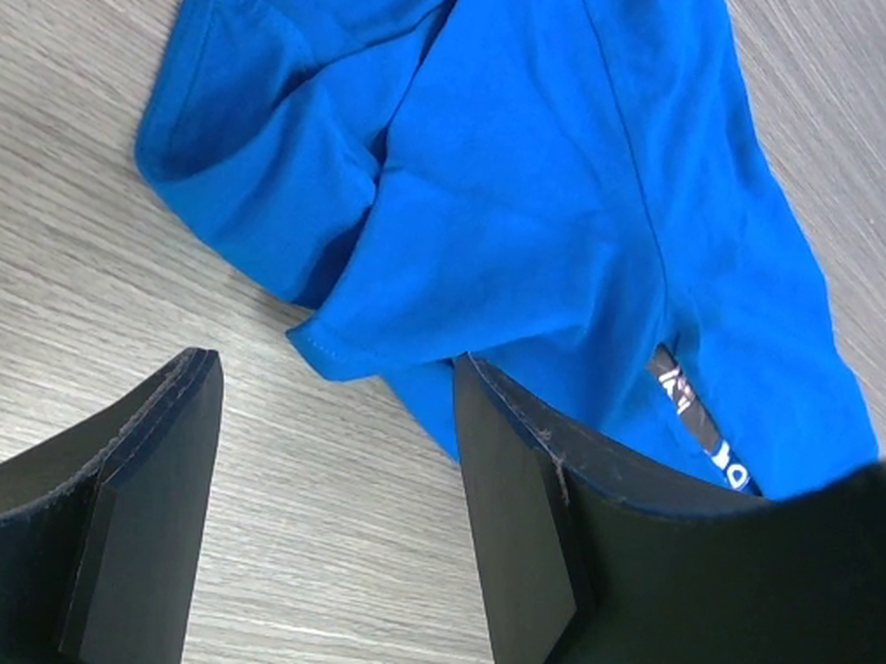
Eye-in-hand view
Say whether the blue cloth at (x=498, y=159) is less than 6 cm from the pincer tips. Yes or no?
No.
